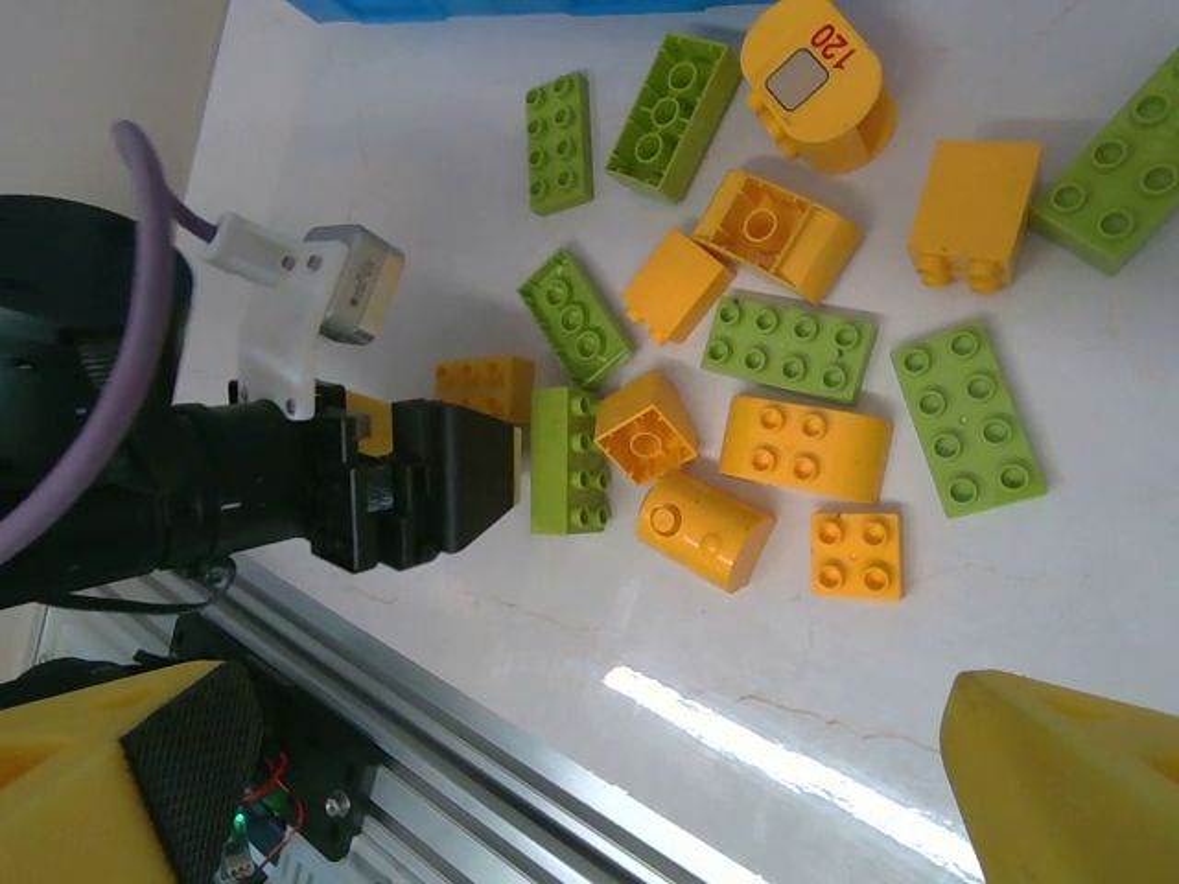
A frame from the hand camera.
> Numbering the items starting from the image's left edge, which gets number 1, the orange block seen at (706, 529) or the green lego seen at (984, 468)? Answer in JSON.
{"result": "the orange block"}
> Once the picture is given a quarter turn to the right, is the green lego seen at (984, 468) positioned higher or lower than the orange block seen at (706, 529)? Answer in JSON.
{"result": "lower"}
